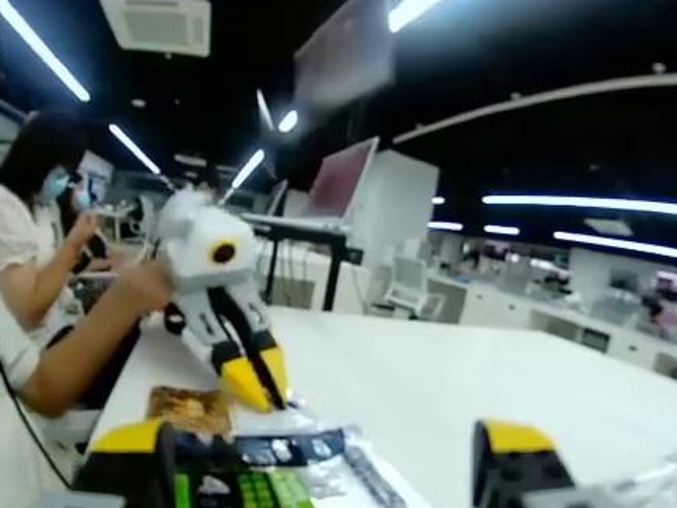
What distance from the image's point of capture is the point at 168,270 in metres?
0.280

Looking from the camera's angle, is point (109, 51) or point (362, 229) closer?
point (109, 51)

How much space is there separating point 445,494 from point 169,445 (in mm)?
171

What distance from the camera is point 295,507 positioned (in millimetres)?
133

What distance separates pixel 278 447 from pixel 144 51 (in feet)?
12.196

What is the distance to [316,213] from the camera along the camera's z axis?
0.937 m

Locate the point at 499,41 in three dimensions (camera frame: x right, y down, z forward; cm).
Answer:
(132.3, -175.9, 205.1)

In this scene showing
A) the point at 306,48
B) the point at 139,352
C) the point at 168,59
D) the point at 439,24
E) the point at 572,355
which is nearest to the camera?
the point at 139,352

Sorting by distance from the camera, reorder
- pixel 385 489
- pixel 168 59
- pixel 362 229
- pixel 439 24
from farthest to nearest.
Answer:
pixel 362 229
pixel 168 59
pixel 439 24
pixel 385 489

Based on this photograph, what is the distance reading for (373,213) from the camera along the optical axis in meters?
4.276

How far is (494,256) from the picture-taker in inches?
188.78

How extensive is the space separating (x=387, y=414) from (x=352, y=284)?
71.05 inches

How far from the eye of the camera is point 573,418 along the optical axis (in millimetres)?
288

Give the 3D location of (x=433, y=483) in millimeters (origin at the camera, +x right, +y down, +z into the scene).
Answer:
(66, 150, 173)

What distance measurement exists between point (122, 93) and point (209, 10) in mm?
2459

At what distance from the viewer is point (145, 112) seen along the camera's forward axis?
3983 mm

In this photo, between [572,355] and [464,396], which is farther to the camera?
[572,355]

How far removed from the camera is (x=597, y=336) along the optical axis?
6.966ft

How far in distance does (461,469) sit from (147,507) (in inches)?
8.63

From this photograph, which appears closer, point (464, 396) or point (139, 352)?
point (139, 352)

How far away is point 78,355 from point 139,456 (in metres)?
0.307

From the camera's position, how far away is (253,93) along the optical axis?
347.8 centimetres

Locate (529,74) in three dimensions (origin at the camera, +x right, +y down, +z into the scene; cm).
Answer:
(173.8, -166.0, 230.9)
